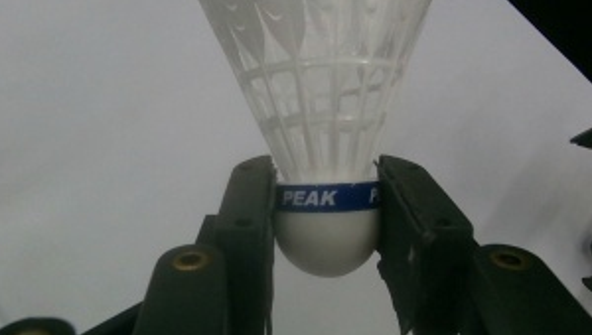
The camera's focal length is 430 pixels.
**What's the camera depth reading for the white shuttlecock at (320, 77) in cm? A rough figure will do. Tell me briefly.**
Measured from the camera, the white shuttlecock at (320, 77) is 8 cm away.

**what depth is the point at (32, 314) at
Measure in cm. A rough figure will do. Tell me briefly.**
The point at (32, 314) is at a depth of 24 cm.

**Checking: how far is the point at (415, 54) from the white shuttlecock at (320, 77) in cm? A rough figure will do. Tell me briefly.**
The distance from the point at (415, 54) to the white shuttlecock at (320, 77) is 35 cm.

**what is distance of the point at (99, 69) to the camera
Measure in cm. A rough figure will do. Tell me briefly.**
The depth of the point at (99, 69) is 31 cm.

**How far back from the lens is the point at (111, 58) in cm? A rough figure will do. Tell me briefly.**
In this image, the depth of the point at (111, 58) is roughly 31 cm.

